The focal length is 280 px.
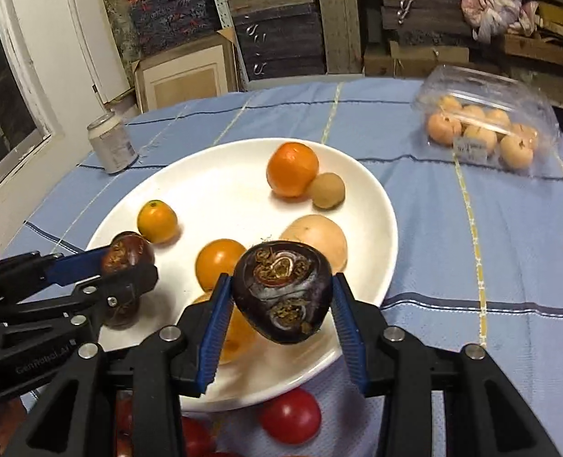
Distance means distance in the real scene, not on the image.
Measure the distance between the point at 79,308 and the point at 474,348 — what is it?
0.151m

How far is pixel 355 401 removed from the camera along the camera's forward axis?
0.434 feet

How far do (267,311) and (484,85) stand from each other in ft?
1.099

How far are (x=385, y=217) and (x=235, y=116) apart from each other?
1.111 feet

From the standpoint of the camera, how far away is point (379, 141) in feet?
0.990

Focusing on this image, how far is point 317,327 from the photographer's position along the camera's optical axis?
0.346 ft

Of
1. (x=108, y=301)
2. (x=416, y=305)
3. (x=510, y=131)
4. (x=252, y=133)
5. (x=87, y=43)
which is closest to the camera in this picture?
(x=108, y=301)

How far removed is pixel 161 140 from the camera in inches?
17.30

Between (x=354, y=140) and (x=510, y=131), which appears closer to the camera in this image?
(x=510, y=131)

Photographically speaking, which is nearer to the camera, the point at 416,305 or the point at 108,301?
the point at 108,301

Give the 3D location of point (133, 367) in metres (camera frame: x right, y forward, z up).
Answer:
(-0.042, 0.065, -0.041)

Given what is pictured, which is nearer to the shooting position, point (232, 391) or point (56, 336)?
point (56, 336)

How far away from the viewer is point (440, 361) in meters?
0.066

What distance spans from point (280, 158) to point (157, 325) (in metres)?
0.163

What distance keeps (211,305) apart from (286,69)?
1300mm

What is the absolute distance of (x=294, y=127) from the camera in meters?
0.363

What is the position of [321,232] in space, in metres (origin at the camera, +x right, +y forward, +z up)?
(0.025, 0.174, -0.002)

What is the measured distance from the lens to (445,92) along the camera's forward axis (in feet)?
0.816

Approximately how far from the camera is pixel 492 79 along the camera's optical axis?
232mm

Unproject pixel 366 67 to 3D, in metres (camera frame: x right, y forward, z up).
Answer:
(0.365, 1.018, 0.686)

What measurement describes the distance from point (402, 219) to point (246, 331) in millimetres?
152

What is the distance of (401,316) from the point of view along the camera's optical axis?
0.522 ft

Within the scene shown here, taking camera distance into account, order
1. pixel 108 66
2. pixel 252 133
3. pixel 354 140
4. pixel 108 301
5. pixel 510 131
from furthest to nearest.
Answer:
pixel 108 66 > pixel 252 133 > pixel 354 140 > pixel 510 131 > pixel 108 301
